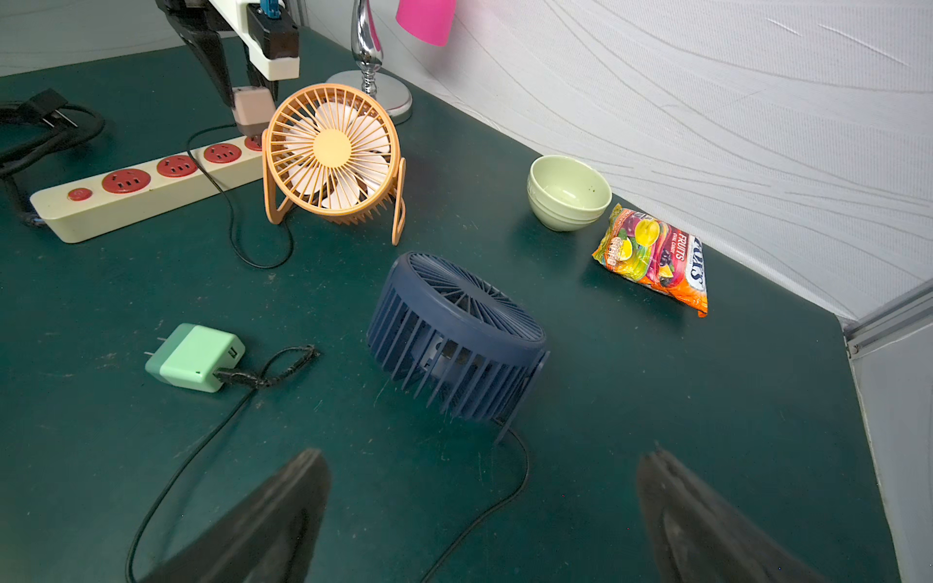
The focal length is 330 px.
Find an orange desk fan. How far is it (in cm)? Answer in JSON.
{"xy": [332, 156], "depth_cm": 35.1}
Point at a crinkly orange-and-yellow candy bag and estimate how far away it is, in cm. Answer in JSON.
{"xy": [649, 251], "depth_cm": 43.0}
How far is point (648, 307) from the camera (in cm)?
43.1
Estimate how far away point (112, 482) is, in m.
0.223
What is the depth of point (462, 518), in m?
0.252
